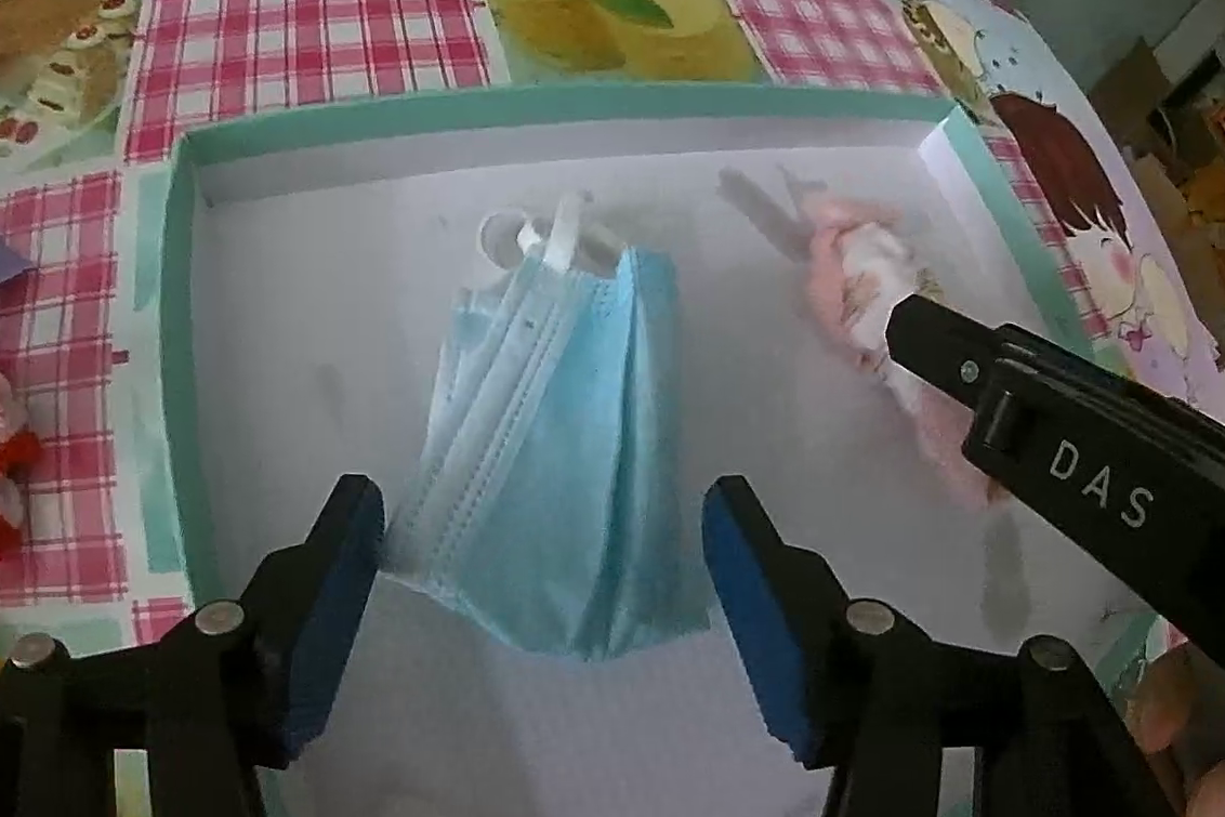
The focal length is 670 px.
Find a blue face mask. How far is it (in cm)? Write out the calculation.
Pixel: (552, 443)
Edge pixels: (422, 447), (678, 419)
Size in the image = sqrt((678 - 422)^2 + (447 - 419)^2) = 258 px
Actual size: about 5.3 cm
Depth = focal length * actual size / size in the image = 670 * 5.3 / 258 = 13.8 cm
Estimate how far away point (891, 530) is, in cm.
17.1
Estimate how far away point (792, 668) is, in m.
0.068
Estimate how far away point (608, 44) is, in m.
0.234
